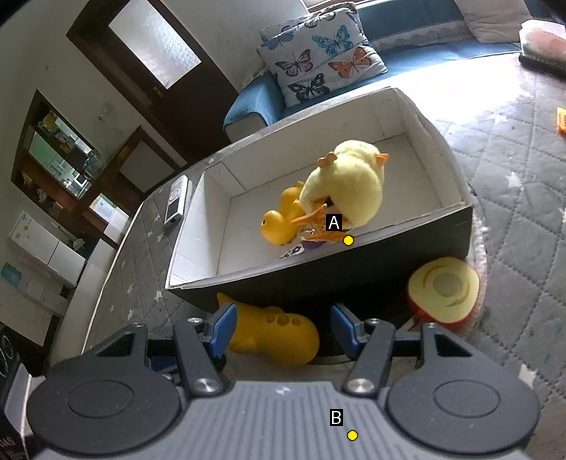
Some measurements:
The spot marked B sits 4.0 centimetres from the camera.
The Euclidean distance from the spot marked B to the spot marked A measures 13.8 centimetres.
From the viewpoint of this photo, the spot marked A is 16.9 centimetres away.
